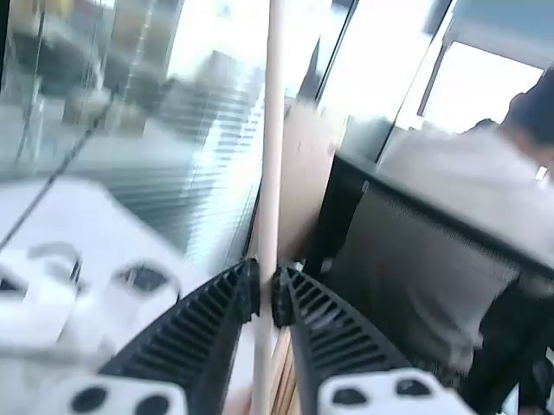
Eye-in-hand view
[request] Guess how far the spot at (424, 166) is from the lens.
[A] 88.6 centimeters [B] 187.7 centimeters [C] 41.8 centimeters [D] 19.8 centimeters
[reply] A
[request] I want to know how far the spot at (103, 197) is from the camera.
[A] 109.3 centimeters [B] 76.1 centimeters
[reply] B
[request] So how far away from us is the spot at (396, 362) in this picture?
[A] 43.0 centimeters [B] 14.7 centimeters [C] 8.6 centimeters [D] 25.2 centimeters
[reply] C
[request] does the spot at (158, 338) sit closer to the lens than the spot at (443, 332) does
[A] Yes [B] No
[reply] A
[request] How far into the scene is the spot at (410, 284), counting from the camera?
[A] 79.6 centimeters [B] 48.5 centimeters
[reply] A
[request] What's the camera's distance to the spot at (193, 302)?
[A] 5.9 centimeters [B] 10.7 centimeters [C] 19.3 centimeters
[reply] B
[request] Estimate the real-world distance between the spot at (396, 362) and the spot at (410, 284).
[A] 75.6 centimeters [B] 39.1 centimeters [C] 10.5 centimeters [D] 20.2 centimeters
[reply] A
